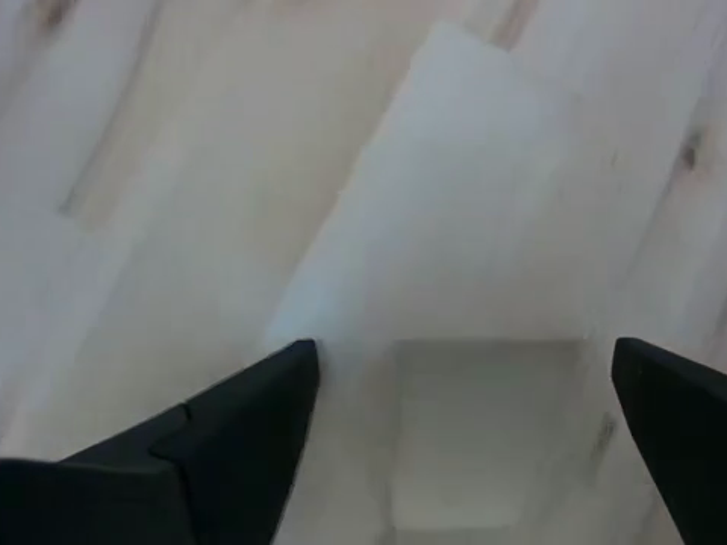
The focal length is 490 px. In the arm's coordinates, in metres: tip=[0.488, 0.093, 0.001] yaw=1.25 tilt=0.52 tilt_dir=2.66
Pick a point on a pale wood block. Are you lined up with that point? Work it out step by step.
Pale wood block: pixel (485, 430)
Where the gripper would land: (462, 363)
Offset right in the image ≈ 0.005 m
Offset up in the image ≈ -0.015 m
Image right, in the arm's axes = (cos(yaw), sin(yaw)) = (cos(1.25), sin(1.25)) = (0.315, 0.949)
Image up, in the arm's axes = (-sin(yaw), cos(yaw)) = (-0.949, 0.315)
Move = offset right * image right + offset up * image up = 0.005 * (0.315, 0.949) + (-0.015) * (-0.949, 0.315) = (0.016, 0.000) m
Goal = tip + move = (0.488, 0.093) + (0.016, 0.000) = (0.504, 0.093) m
Distance to move = sqrt(0.016^2 + 0.000^2) = 0.016 m
Lined up (within 0.02 m)? 0.016 < 0.02, so yes
